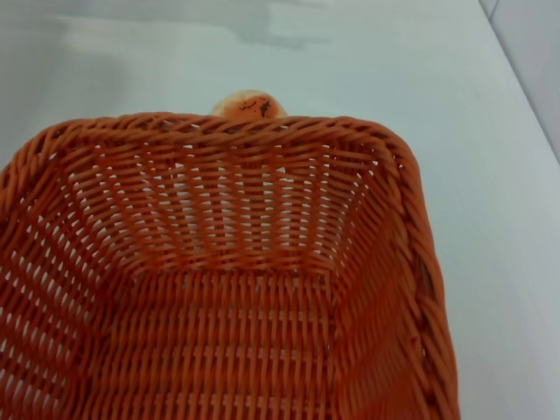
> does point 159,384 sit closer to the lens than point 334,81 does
yes
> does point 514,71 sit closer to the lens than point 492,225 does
no
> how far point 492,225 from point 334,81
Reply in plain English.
Somewhere around 19.0 centimetres.
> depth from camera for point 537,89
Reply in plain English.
46.7 centimetres.
